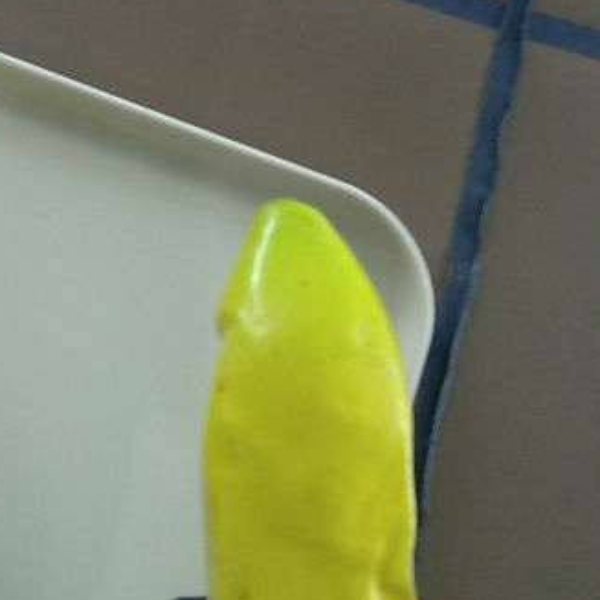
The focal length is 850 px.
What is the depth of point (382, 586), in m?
0.130
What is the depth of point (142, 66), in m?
0.249
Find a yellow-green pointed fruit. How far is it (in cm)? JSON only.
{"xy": [309, 433], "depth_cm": 13.7}
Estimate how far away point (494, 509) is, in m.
0.227
